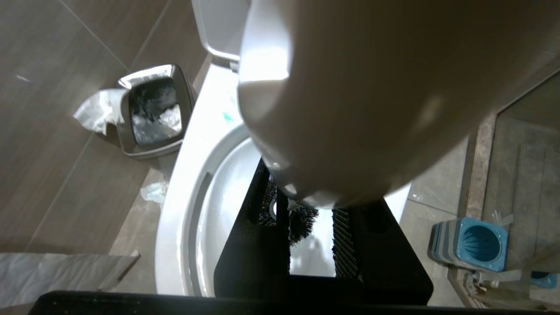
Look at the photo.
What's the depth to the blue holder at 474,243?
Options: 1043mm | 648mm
648mm
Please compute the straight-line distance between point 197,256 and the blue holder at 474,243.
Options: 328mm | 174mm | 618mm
618mm
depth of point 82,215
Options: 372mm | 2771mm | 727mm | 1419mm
727mm
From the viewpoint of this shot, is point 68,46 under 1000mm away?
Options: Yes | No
Yes
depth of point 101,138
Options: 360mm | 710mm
710mm
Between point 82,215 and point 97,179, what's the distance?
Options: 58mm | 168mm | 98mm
98mm
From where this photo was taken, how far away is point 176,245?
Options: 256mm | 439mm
439mm
